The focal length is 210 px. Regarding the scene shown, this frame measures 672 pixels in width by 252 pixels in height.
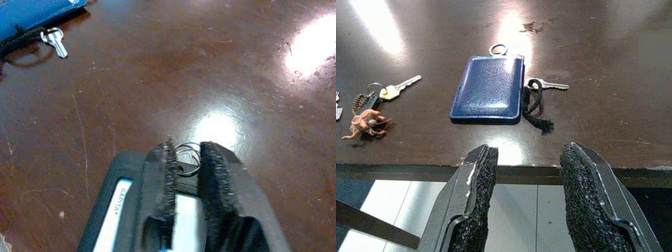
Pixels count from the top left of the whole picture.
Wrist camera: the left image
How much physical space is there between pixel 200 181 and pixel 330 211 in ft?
0.209

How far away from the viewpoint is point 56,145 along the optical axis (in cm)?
13.4

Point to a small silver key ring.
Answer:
[188,158]

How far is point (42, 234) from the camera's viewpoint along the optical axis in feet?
0.344

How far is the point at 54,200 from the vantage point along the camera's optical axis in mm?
114

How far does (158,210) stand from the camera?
66 mm

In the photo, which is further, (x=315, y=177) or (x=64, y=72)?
(x=64, y=72)

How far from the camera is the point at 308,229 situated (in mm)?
97

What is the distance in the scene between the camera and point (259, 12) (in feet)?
0.677

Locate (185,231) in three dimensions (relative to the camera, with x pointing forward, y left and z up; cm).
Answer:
(9.6, -0.8, -5.0)

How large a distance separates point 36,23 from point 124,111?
148 millimetres

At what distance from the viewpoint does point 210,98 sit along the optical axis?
0.477ft

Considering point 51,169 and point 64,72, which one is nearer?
point 51,169

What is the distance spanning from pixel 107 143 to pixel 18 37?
156 mm

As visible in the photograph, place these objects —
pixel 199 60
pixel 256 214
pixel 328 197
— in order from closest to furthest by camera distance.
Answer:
pixel 256 214 < pixel 328 197 < pixel 199 60

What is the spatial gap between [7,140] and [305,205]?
0.180 metres

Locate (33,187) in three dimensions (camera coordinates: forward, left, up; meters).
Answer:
(0.119, 0.076, -0.036)

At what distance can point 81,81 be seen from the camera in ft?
0.551
